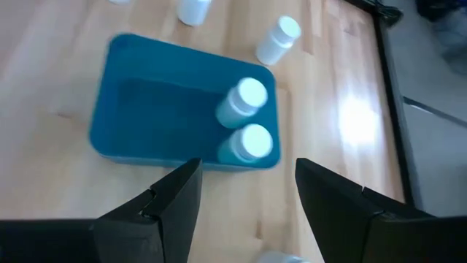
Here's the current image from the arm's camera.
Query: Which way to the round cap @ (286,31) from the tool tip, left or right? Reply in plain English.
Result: I'd say right.
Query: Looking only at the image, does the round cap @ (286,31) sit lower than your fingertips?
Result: No.
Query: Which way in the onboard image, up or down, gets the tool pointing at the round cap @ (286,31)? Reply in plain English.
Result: It has to go up to point at the round cap @ (286,31).
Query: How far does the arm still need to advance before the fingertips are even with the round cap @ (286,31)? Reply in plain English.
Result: It's 26.0 cm.
